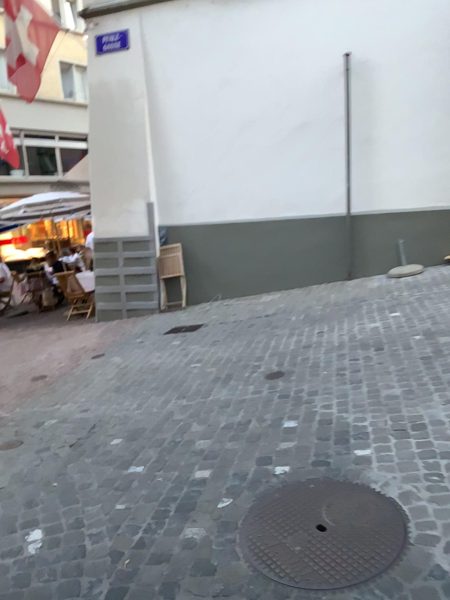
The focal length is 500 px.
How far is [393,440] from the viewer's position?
2.68m

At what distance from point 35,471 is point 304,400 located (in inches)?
69.5

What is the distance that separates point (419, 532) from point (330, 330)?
2889 mm

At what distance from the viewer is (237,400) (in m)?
3.65

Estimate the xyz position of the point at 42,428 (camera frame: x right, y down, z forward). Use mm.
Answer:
(-1362, 1015, 3750)

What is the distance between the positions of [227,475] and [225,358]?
2060 mm

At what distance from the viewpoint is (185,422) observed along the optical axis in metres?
3.44

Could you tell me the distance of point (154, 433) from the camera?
10.9 ft

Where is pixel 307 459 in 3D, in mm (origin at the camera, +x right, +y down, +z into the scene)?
(440, 880, 2654)

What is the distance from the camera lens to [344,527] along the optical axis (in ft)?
6.87

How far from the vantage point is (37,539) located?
2.29m

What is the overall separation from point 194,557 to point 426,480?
1.10m

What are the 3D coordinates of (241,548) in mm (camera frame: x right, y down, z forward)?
(72, 1050, 2061)

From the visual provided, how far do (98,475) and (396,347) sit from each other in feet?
8.14

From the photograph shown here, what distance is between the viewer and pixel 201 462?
2.84m

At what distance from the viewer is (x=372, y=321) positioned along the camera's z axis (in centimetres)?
480

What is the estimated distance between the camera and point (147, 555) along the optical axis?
6.94 ft
